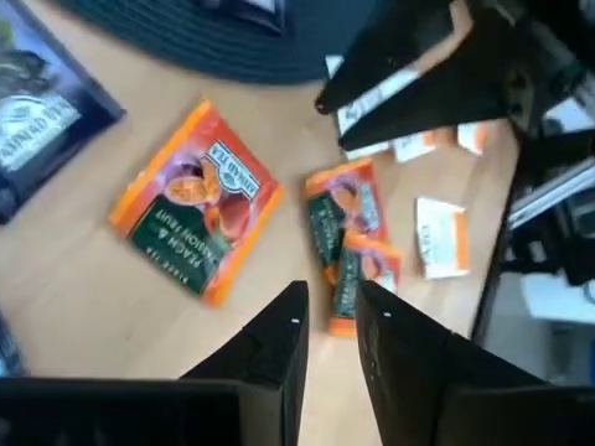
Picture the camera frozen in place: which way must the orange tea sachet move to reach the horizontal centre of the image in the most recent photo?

Right.

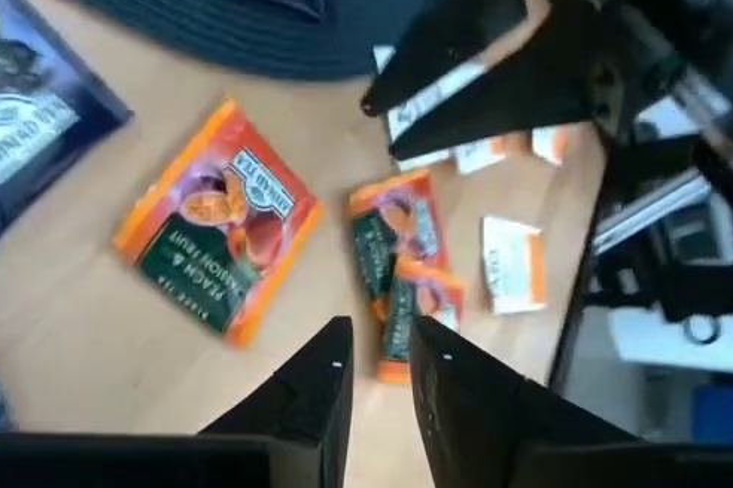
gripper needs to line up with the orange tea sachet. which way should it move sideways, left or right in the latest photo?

Left.

